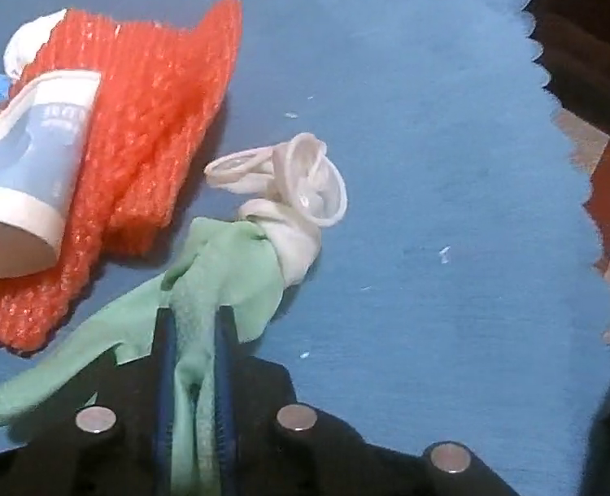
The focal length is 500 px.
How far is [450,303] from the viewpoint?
0.187m

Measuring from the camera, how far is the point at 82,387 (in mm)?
129

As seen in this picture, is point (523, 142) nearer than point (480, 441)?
No

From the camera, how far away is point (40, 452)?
0.212 feet

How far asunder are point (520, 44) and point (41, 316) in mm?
353

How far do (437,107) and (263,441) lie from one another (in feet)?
0.771

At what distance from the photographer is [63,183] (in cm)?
15.3

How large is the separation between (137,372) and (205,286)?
0.147 ft

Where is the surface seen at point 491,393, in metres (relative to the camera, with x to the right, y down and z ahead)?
(0.067, 0.051, 0.163)

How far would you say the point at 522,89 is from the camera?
290 mm

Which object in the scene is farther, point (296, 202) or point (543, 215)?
point (543, 215)

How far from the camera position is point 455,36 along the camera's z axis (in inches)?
12.86

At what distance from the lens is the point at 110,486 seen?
0.065 metres

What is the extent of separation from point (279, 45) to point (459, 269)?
0.197 meters

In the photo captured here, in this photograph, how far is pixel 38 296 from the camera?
6.37 inches

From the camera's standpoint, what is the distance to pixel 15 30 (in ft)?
1.169

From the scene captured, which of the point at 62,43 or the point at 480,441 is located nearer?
the point at 480,441

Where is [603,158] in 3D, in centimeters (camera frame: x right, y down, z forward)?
(71.8, -18.2, 101.9)

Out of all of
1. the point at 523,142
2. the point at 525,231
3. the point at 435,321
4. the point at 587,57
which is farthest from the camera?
the point at 587,57

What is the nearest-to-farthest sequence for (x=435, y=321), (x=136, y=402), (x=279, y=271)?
1. (x=136, y=402)
2. (x=279, y=271)
3. (x=435, y=321)

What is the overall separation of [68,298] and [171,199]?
5.3cm

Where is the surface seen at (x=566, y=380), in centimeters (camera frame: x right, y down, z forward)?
(10.0, 5.1, 16.5)

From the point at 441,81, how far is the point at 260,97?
4.42 inches
